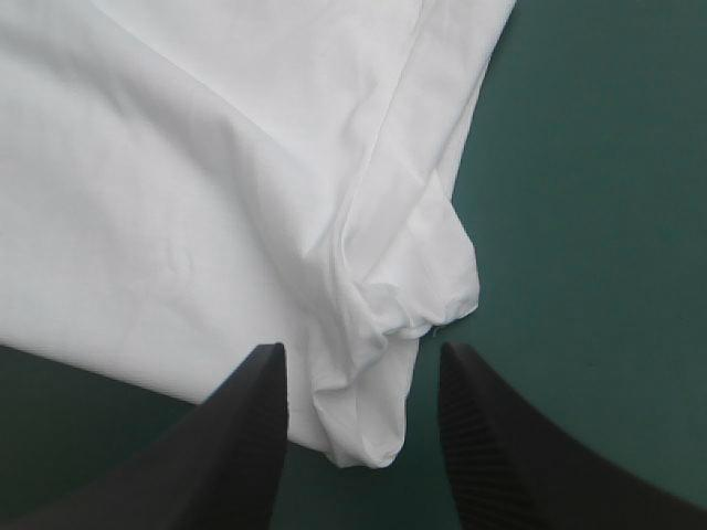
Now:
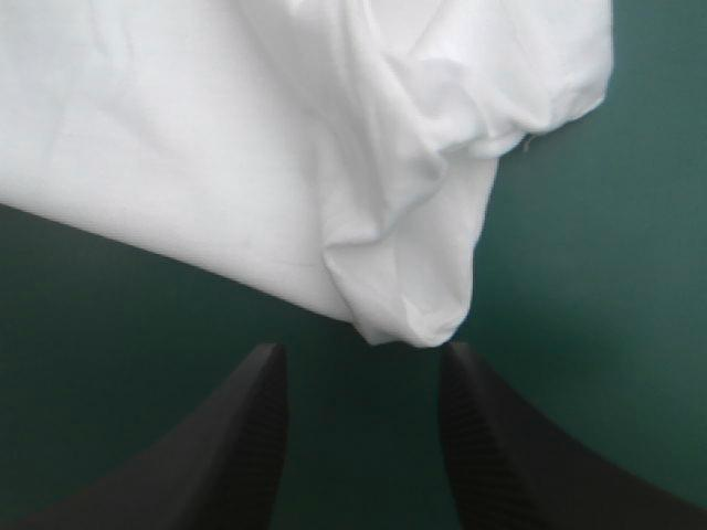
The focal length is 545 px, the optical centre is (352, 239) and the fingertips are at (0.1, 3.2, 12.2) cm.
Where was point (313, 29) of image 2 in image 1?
[315, 266]
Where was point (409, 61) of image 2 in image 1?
[365, 284]
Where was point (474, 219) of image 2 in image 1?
[405, 378]
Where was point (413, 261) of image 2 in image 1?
[367, 408]
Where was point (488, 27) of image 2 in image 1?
[409, 266]
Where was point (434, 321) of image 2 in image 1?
[381, 451]
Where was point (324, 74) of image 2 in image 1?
[319, 290]
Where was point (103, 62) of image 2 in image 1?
[171, 275]
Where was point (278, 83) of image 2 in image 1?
[286, 292]
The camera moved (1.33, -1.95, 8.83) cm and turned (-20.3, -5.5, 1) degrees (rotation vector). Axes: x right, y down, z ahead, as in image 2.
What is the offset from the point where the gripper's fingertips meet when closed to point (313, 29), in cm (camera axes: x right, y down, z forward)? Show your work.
Same point in image 1: (315, 266)
Lens distortion: small
Without the rotation = (315, 266) rotated by (20.3, 5.5, -1) degrees = (366, 68)
Shift in x = 366 − 313 = 53 px
Pixels from centre = 366 − 352 = 14 px
Depth = (focal length × move right − pixels from centre × move ahead) ÷ shift = (545 × 1.33 − 14 × 8.83) ÷ 53 = (724.85 − 123.62) ÷ 53 = 601.23 ÷ 53 = 11.3 cm
Right of the camera = (x − centre x) × depth ÷ focal length = (313 − 352) × 11.3 ÷ 545 = -0.8 cm
Down from the camera = (y − centre y) × depth ÷ focal length = (29 − 239) × 11.3 ÷ 545 = -4.4 cm
Offset = (right, down, depth) − fingertips = (-0.8, -4.4, 11.3) − (0.1, 3.2, 12.2) = (-0.9, -7.6, -0.9) cm
Between the fingers? no
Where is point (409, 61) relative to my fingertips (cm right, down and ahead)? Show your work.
Same point in image 1: (365, 284)
Lens distortion: small
Without the rotation = (365, 284) rotated by (20.3, 5.5, -1) degrees = (419, 86)
Shift in y = 86 − 61 = 25 px
Pixels from centre = 86 − 239 = -153 px
Depth = (focal length × move down − pixels from centre × move ahead) ÷ shift = (545 × (-1.95) − (-153) × 8.83) ÷ 25 = (-1062.75 − (-1350.99)) ÷ 25 = 288.24 ÷ 25 = 11.5 cm
Right of the camera = (x − centre x) × depth ÷ focal length = (409 − 352) × 11.5 ÷ 545 = 1.2 cm
Down from the camera = (y − centre y) × depth ÷ focal length = (61 − 239) × 11.5 ÷ 545 = -3.8 cm
Offset = (right, down, depth) − fingertips = (1.2, -3.8, 11.5) − (0.1, 3.2, 12.2) = (1.1, -7.0, -0.7) cm
Between the fingers? no
